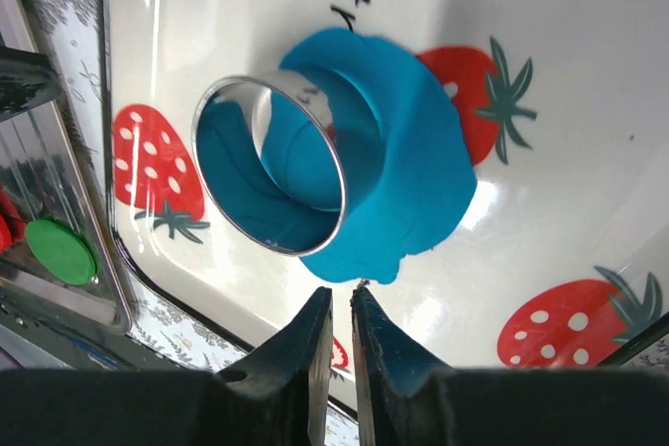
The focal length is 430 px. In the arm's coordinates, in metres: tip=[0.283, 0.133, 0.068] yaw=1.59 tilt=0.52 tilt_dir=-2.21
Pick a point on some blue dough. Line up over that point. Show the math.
Blue dough: at (408, 215)
Spot straight below the gripper: (397, 217)
Error right in the picture ~ 0.005 m
Error up in the picture ~ 0.003 m
Picture right, in the arm's axes = (cos(yaw), sin(yaw)) = (cos(1.59), sin(1.59)) = (-0.019, 1.000)
Picture up, in the arm's axes = (-sin(yaw), cos(yaw)) = (-1.000, -0.019)
Move = error right * picture right + error up * picture up = 0.005 * (-0.019, 1.000) + 0.003 * (-1.000, -0.019) = (-0.003, 0.005) m
Goal = tip + move = (0.283, 0.133) + (-0.003, 0.005) = (0.280, 0.138) m
Distance to move = sqrt((-0.003)**2 + 0.005**2) = 0.006 m
Lined up to begin with (within 0.02 m)? 0.006 < 0.02, so yes
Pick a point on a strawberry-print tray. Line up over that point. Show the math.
Strawberry-print tray: at (604, 94)
Spot straight below the gripper: (397, 217)
Error right in the picture ~ 0.067 m
Error up in the picture ~ 0.062 m
Picture right, in the arm's axes = (cos(yaw), sin(yaw)) = (cos(1.59), sin(1.59)) = (-0.019, 1.000)
Picture up, in the arm's axes = (-sin(yaw), cos(yaw)) = (-1.000, -0.019)
Move = error right * picture right + error up * picture up = 0.067 * (-0.019, 1.000) + 0.062 * (-1.000, -0.019) = (-0.063, 0.066) m
Goal = tip + move = (0.283, 0.133) + (-0.063, 0.066) = (0.220, 0.199) m
Distance to move = sqrt((-0.063)**2 + 0.066**2) = 0.091 m
Lined up to begin with (within 0.02 m)? 0.091 >= 0.02, so no
